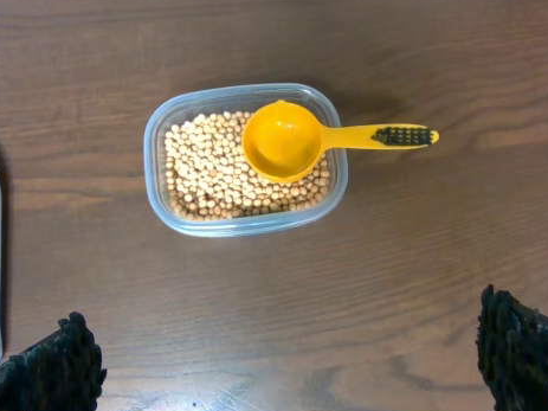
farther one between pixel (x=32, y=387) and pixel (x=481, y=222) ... Pixel (x=481, y=222).
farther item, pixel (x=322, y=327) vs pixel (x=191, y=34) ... Pixel (x=191, y=34).
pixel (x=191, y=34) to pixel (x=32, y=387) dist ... 39.7 centimetres.
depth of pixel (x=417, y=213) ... 37.5 centimetres.
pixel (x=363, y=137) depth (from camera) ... 30.7 centimetres.
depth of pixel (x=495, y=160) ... 39.3 centimetres.
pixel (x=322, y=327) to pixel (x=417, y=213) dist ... 14.3 centimetres.
